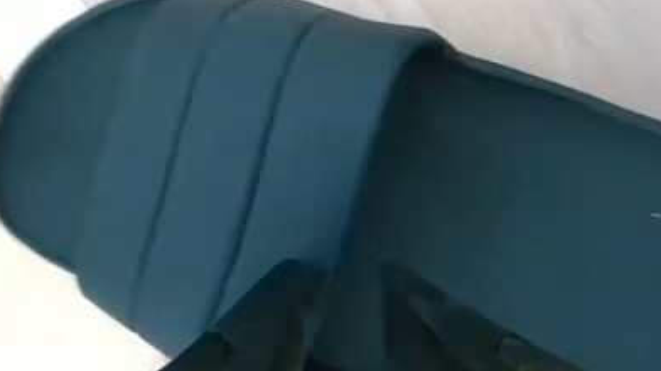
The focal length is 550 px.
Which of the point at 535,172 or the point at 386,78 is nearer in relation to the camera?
the point at 386,78

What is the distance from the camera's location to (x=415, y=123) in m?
0.15

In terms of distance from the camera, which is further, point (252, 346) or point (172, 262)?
point (172, 262)

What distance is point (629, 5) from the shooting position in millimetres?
149

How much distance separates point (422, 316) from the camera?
0.266 ft

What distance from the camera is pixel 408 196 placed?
15.0 cm

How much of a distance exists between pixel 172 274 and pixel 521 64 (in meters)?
0.11

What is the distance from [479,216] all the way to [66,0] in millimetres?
152

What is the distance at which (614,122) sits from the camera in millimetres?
144

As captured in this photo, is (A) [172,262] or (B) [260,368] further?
(A) [172,262]

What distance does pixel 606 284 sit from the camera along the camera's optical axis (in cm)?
14.5

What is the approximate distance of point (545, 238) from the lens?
0.15m

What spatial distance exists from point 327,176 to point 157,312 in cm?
5.4

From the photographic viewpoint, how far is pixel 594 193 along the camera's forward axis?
5.71 inches

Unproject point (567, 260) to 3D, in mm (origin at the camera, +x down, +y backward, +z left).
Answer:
(20, -146, -61)

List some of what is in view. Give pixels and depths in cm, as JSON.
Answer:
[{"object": "black slide", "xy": [424, 191], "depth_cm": 15.0}]

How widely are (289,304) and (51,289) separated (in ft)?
0.48

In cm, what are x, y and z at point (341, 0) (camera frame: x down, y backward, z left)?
(-5.5, -16.4, -0.3)
